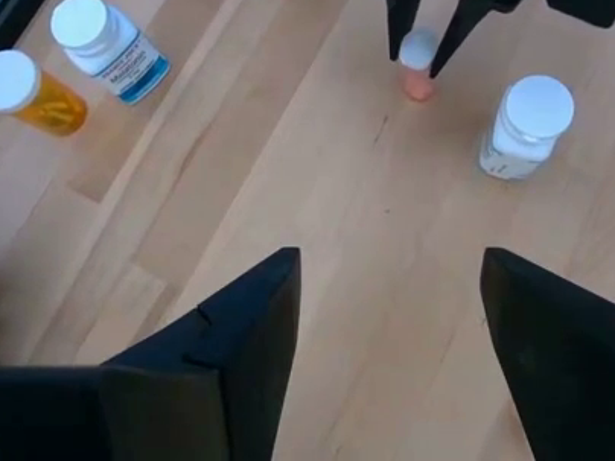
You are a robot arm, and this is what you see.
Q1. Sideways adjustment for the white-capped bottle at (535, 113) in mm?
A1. That's 99 millimetres right.

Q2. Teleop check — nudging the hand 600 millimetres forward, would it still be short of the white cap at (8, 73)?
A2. No.

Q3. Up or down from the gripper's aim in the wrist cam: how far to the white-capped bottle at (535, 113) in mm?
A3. That's 1 millimetre up, gripper frame.

